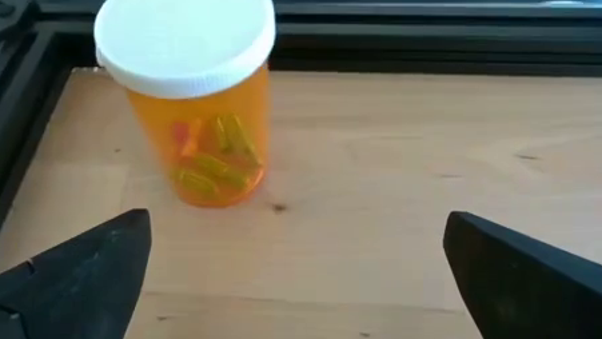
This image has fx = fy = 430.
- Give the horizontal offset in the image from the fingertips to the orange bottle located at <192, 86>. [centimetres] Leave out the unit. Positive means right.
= -2.4
